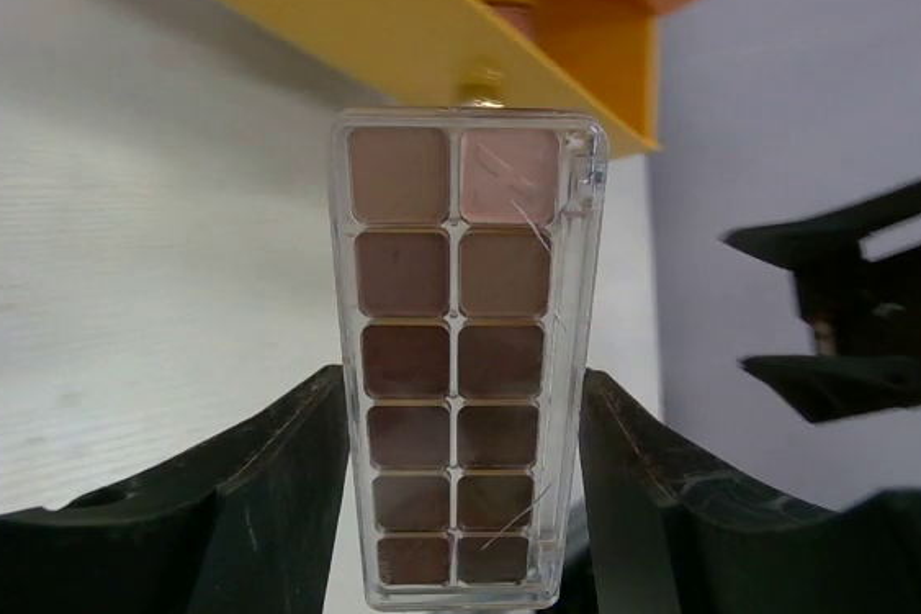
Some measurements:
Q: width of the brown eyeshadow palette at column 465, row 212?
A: about 0.052 meters
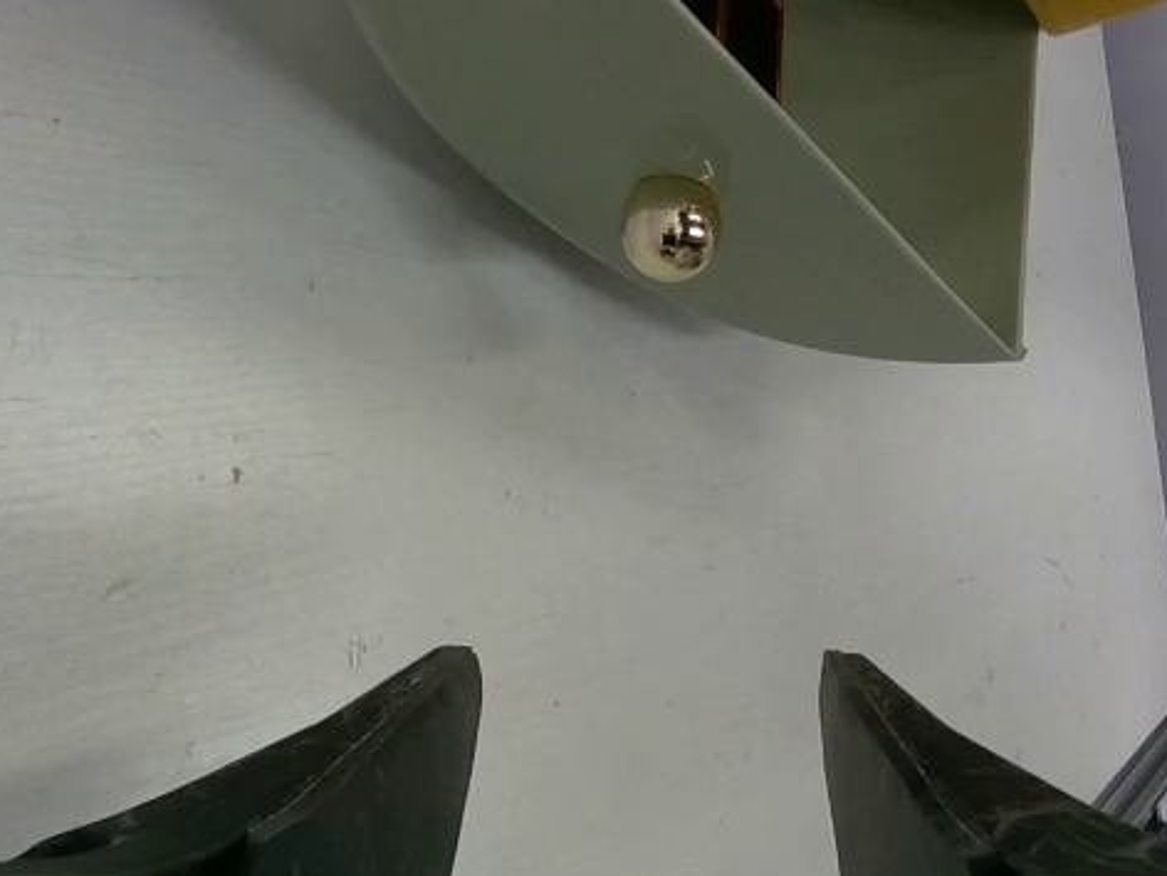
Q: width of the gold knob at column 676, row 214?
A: about 0.021 meters
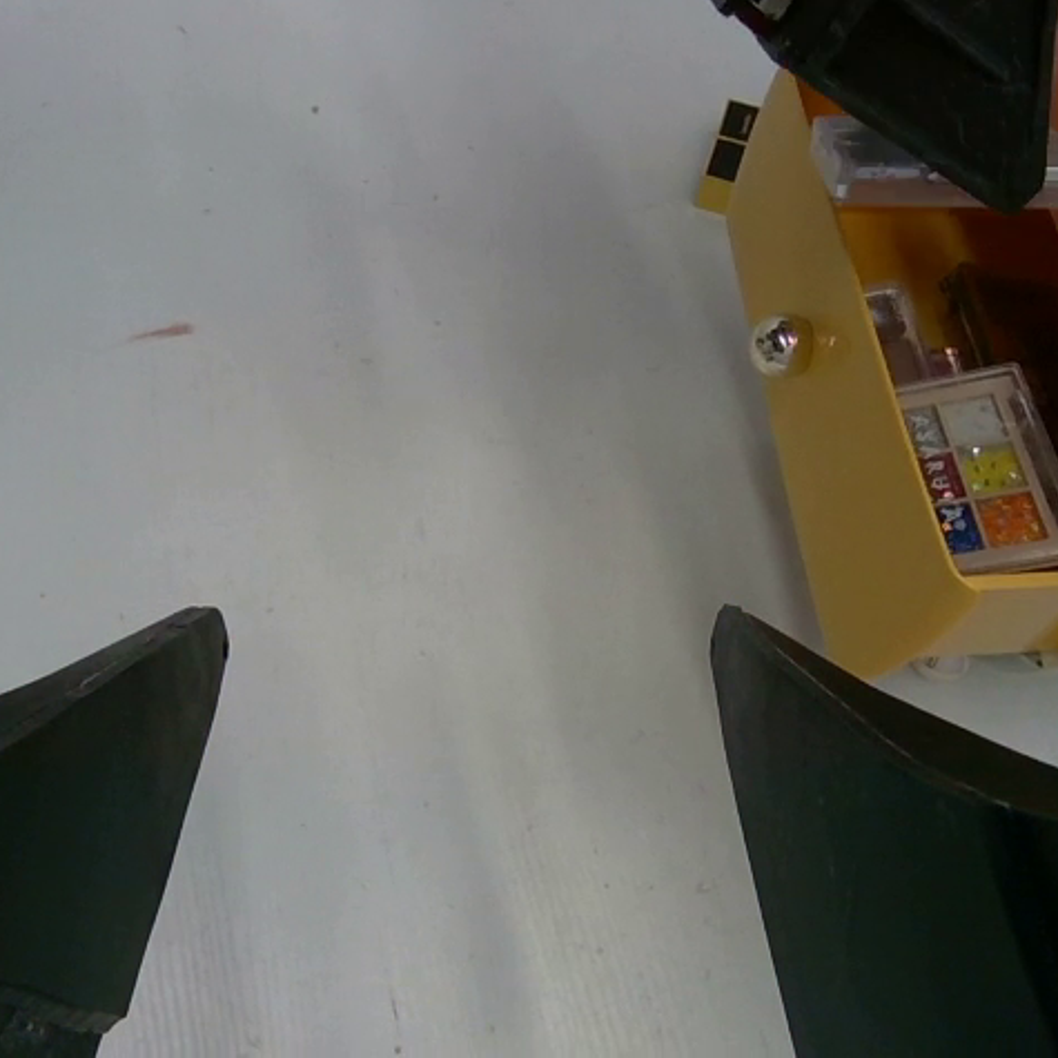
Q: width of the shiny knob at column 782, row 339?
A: about 0.020 meters
